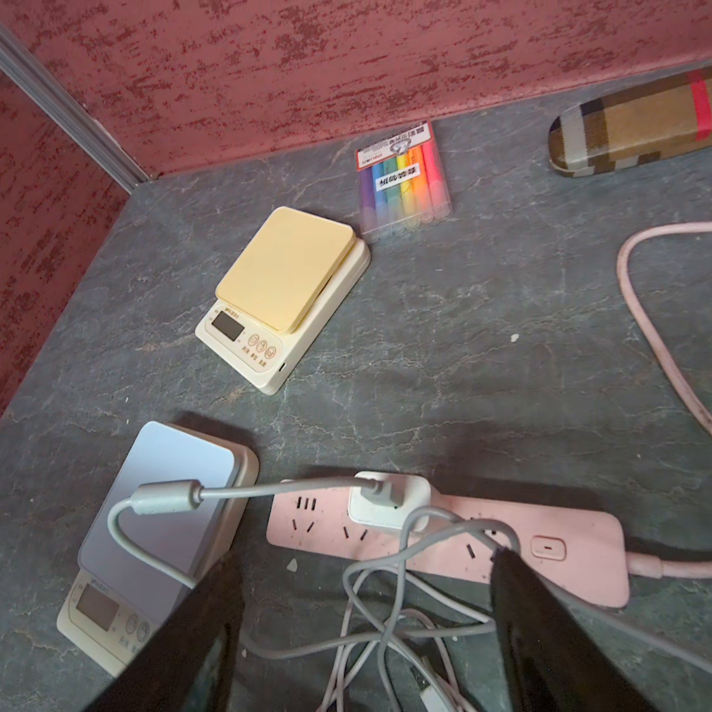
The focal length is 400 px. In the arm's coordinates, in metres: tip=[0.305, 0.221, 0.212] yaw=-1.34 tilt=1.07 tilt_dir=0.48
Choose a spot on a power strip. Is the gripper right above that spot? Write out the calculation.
Power strip: pixel (568, 540)
Going straight down, the gripper lands at: (493, 601)
Offset right in the picture: about 0.050 m
Offset up in the picture: about 0.027 m
Picture right, in the arm's axes = (cos(yaw), sin(yaw)) = (cos(-1.34), sin(-1.34)) = (0.229, -0.973)
Picture up, in the arm's axes = (-sin(yaw), cos(yaw)) = (0.973, 0.229)
Move = offset right * picture right + offset up * picture up = 0.050 * (0.229, -0.973) + 0.027 * (0.973, 0.229) = (0.038, -0.042) m
Target = tip + move = (0.305, 0.221) + (0.038, -0.042) = (0.343, 0.179) m
Length of the move = sqrt(0.038^2 + (-0.042)^2) = 0.057 m
Lined up (within 0.02 m)? 0.057 >= 0.02, so no
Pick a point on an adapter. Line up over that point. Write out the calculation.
Adapter: pixel (378, 510)
Going straight down, the gripper lands at: (493, 601)
Offset right in the picture: about -0.041 m
Offset up in the picture: about 0.037 m
Picture right, in the arm's axes = (cos(yaw), sin(yaw)) = (cos(-1.34), sin(-1.34)) = (0.229, -0.973)
Picture up, in the arm's axes = (-sin(yaw), cos(yaw)) = (0.973, 0.229)
Move = offset right * picture right + offset up * picture up = -0.041 * (0.229, -0.973) + 0.037 * (0.973, 0.229) = (0.027, 0.048) m
Target = tip + move = (0.305, 0.221) + (0.027, 0.048) = (0.332, 0.269) m
Length of the move = sqrt(0.027^2 + 0.048^2) = 0.055 m
Already lined up (within 0.02 m)? 0.055 >= 0.02, so no
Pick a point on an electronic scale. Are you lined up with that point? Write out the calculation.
Electronic scale: pixel (283, 288)
Going straight down, the gripper lands at: (493, 601)
Offset right in the picture: about -0.156 m
Offset up in the picture: about 0.251 m
Picture right, in the arm's axes = (cos(yaw), sin(yaw)) = (cos(-1.34), sin(-1.34)) = (0.229, -0.973)
Picture up, in the arm's axes = (-sin(yaw), cos(yaw)) = (0.973, 0.229)
Move = offset right * picture right + offset up * picture up = -0.156 * (0.229, -0.973) + 0.251 * (0.973, 0.229) = (0.208, 0.209) m
Target = tip + move = (0.305, 0.221) + (0.208, 0.209) = (0.513, 0.430) m
Length of the move = sqrt(0.208^2 + 0.209^2) = 0.295 m
Lined up (within 0.02 m)? 0.295 >= 0.02, so no
